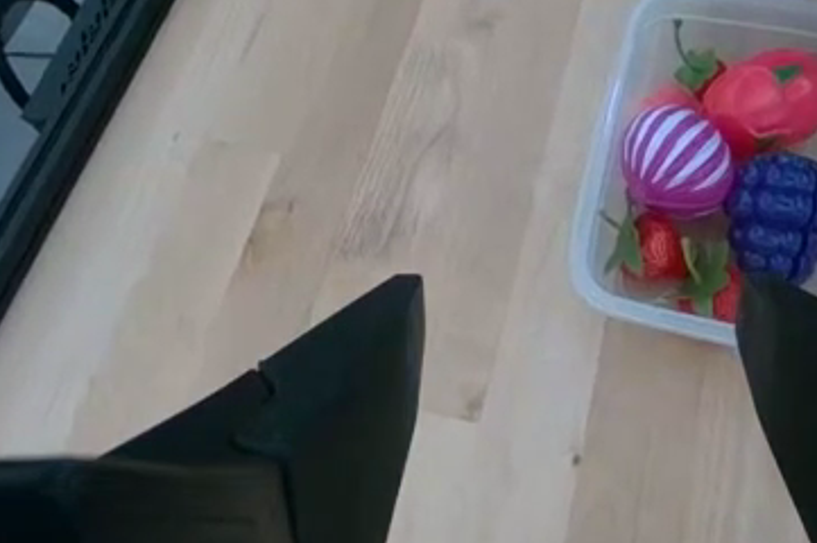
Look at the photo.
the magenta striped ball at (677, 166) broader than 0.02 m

yes

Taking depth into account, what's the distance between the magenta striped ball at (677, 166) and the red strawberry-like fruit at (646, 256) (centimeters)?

4.3 cm or so.

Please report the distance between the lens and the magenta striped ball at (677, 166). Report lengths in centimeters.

It's 32.1 cm away.

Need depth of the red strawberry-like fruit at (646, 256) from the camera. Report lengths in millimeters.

The red strawberry-like fruit at (646, 256) sits about 328 mm away.

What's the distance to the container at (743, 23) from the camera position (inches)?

The camera is 14.3 in from the container at (743, 23).

